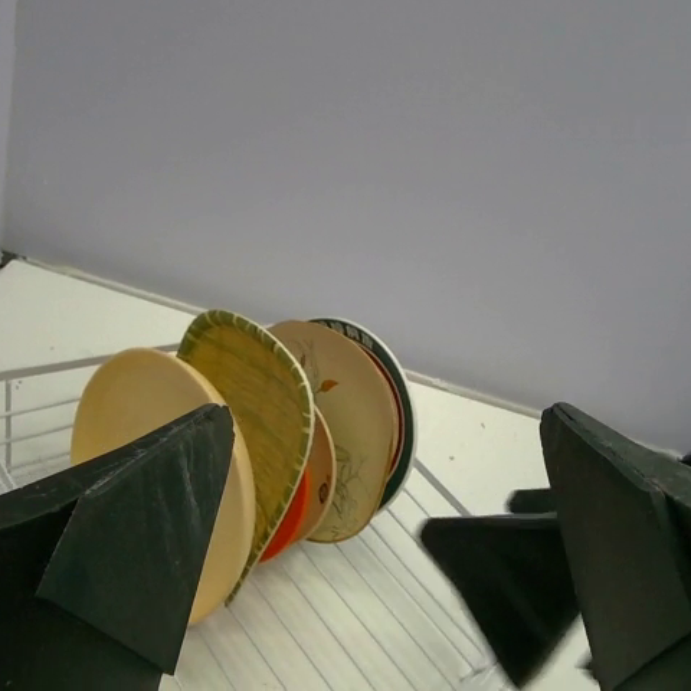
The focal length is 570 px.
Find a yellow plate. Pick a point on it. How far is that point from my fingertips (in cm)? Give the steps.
Where the fingertips would meet: at (386, 415), depth ~ 14.9 cm
Yellow plate: at (354, 402), depth ~ 49.1 cm
Forward = object depth - fingertip depth = 49.1 - 14.9 = 34.2 cm
Right of the fingertips ~ -4.1 cm
Down from the fingertips ~ 2.6 cm
Total distance = sqrt(forward**2 + right**2 + down**2) = sqrt(34.2**2 + (-4.1)**2 + 2.6**2) = 34.5 cm
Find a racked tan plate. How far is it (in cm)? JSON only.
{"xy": [143, 387], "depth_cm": 39.6}
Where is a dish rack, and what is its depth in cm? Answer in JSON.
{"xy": [351, 615], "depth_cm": 50.6}
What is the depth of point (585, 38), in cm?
62.5
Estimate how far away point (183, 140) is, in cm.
64.8
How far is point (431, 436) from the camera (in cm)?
77.2
